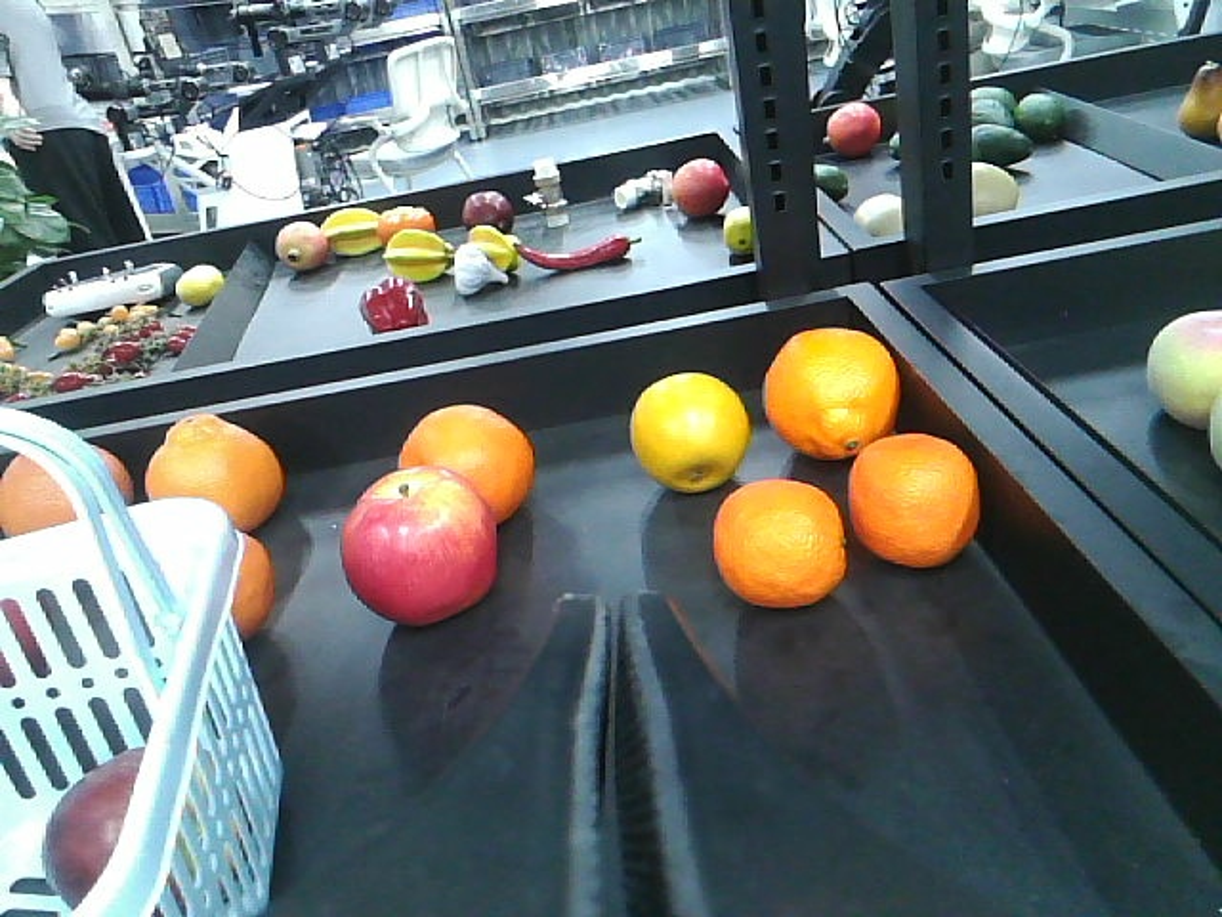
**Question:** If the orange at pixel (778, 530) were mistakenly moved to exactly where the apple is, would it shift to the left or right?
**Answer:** left

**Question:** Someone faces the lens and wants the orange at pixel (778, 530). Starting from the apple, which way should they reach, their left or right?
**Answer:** left

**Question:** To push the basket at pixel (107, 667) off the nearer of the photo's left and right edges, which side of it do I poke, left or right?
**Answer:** right

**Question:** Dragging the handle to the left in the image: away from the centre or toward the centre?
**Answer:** away from the centre

